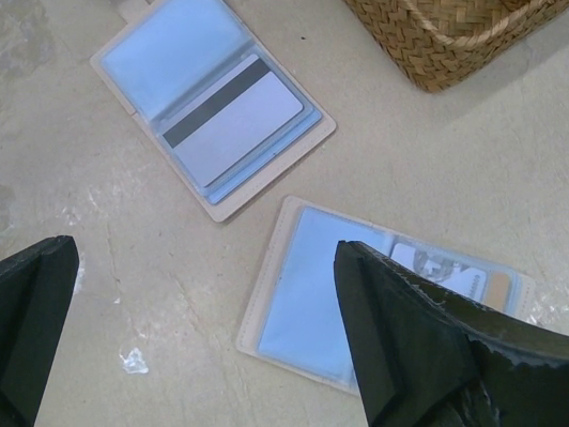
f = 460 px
**How far would my fingertips travel in a straight line to get to the greyish credit card seen at 233,122?
[1] 9.2 centimetres
[2] 4.8 centimetres
[3] 17.6 centimetres
[4] 2.5 centimetres**
3

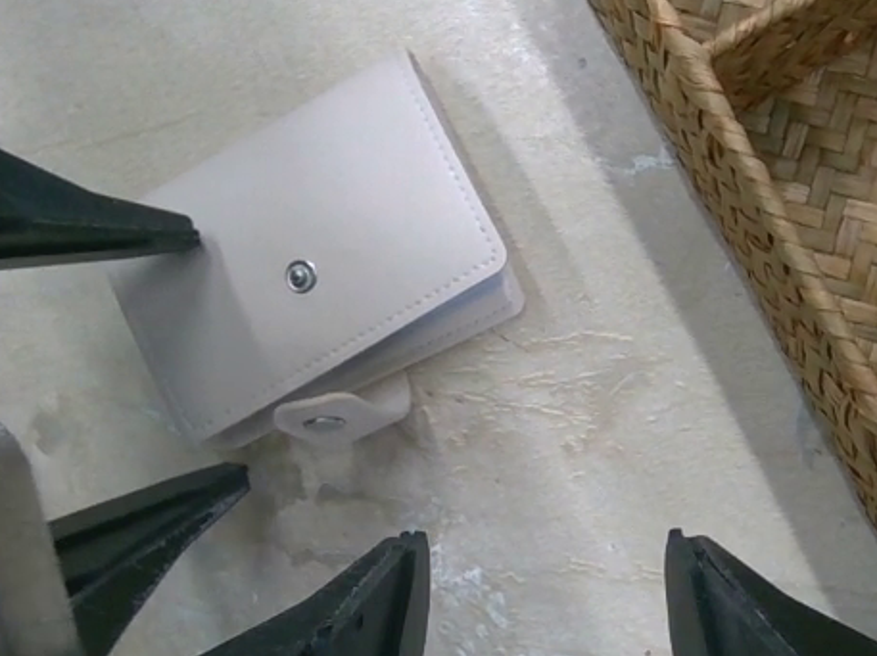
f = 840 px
**How far would my fingertips travel in a straight line to get to the holder seen at 315,277?
[1] 18.3 centimetres
[2] 11.6 centimetres
[3] 7.3 centimetres
[4] 4.6 centimetres**
2

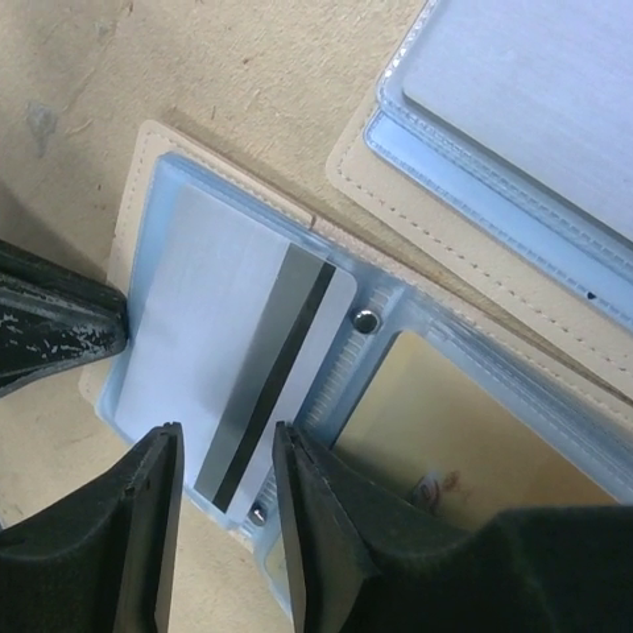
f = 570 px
**How far would my fingertips travel in a straight line to get to the tan-gold card seen at 449,422?
[1] 5.4 centimetres
[2] 2.8 centimetres**
1

